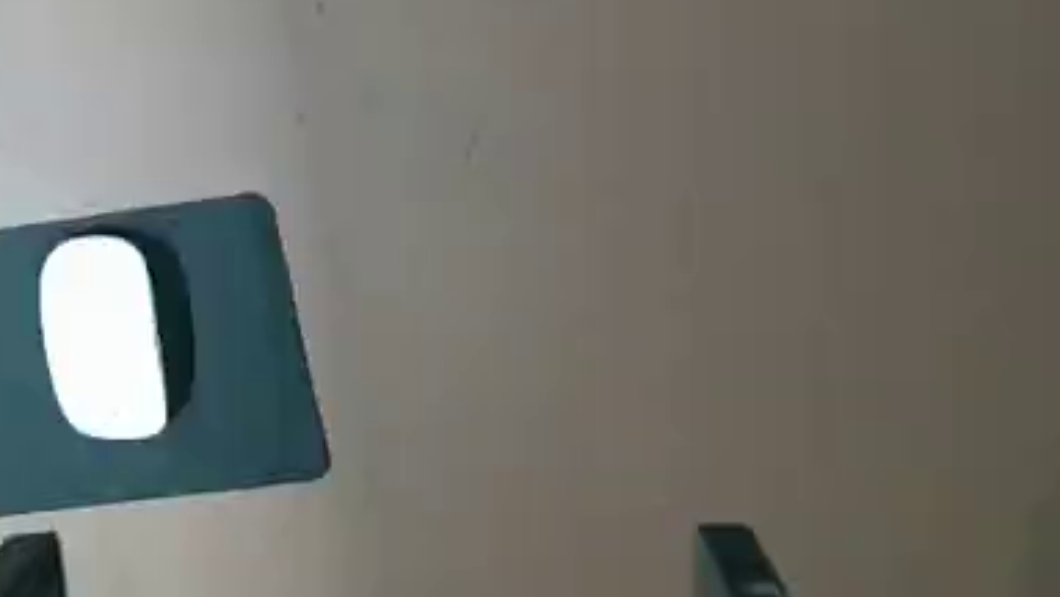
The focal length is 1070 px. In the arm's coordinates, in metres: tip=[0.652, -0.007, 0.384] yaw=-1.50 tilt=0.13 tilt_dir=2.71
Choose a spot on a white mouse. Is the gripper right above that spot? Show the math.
White mouse: at (97, 302)
Where the gripper would land: (481, 96)
Error right in the picture ≈ -0.194 m
Error up in the picture ≈ -0.103 m
Picture right, in the arm's axes = (cos(yaw), sin(yaw)) = (cos(-1.50), sin(-1.50)) = (0.071, -0.997)
Picture up, in the arm's axes = (-sin(yaw), cos(yaw)) = (0.997, 0.071)
Move = error right * picture right + error up * picture up = -0.194 * (0.071, -0.997) + (-0.103) * (0.997, 0.071) = (-0.116, 0.186) m
Goal = tip + move = (0.652, -0.007) + (-0.116, 0.186) = (0.536, 0.179) m
Distance to move = sqrt((-0.116)^2 + 0.186^2) = 0.219 m
Lined up (within 0.02 m)? 0.219 >= 0.02, so no
